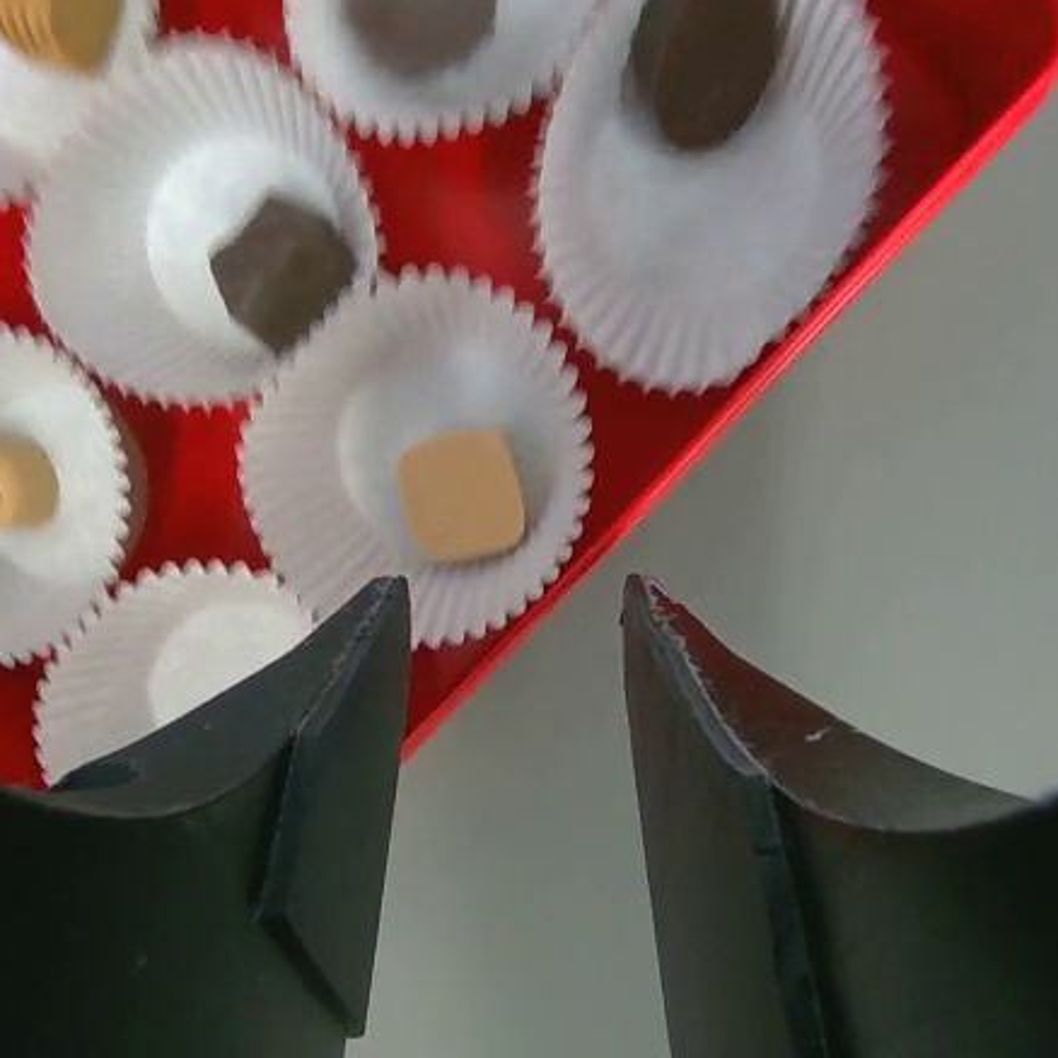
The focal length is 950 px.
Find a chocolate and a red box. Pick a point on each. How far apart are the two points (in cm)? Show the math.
Chocolate: pixel (706, 32), depth ≈ 17.4 cm
Red box: pixel (974, 8), depth ≈ 15.2 cm
Offset in the image plane ≈ 4.0 cm
Depth offset = 17.4 - 15.2 = 2.2 cm
Straight-line distance = √(offset in the image plane² + depth offset²) = √(4.0² + 2.2²) = 4.6 cm
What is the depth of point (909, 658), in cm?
20.5
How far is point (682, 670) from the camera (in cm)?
10.2
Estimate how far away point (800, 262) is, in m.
0.175
